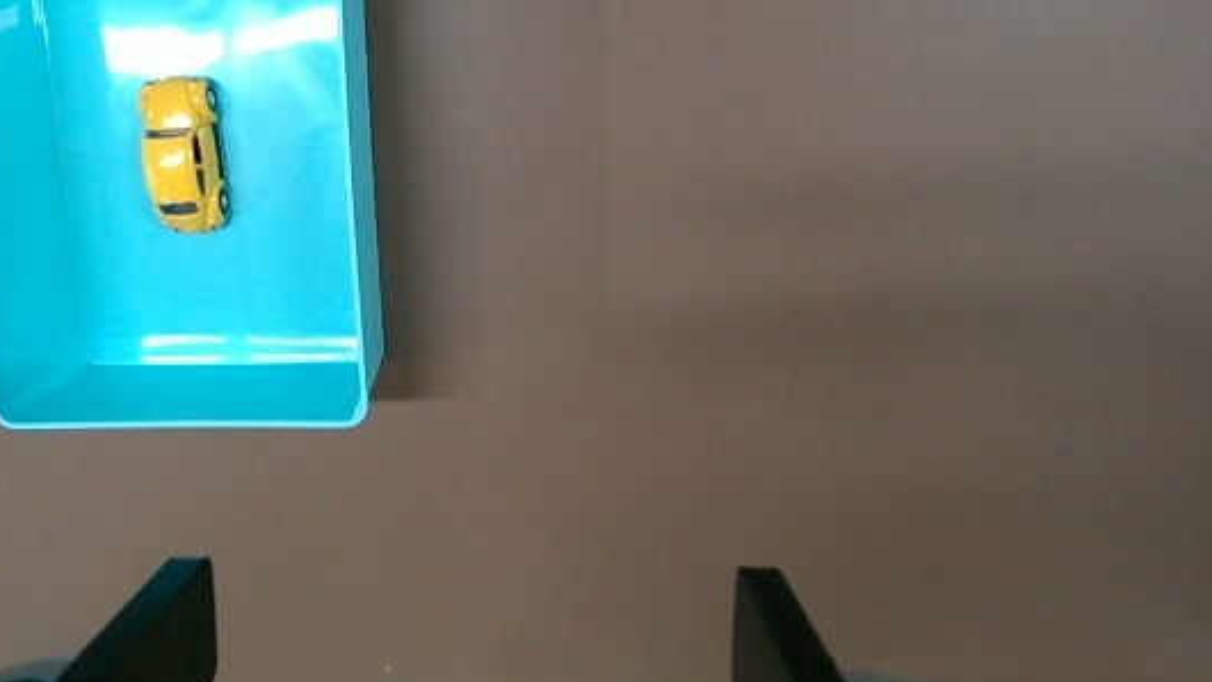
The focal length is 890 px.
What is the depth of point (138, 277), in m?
0.633
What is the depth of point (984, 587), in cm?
66.3
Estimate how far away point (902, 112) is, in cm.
59.1
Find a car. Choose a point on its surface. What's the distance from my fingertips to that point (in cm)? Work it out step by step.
Where the fingertips would meet: at (476, 617), depth: about 16.4 cm
Car: at (181, 151), depth: about 57.8 cm
Ahead = object depth - fingertip depth = 57.8 - 16.4 = 41.4 cm
Right of the fingertips: about -22.0 cm
Down from the fingertips: about -14.9 cm
Straight-line distance = sqrt(ahead^2 + right^2 + down^2) = sqrt(41.4^2 + (-22.0)^2 + (-14.9)^2) = 49.2 cm
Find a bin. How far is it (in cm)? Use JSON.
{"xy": [354, 163], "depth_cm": 53.2}
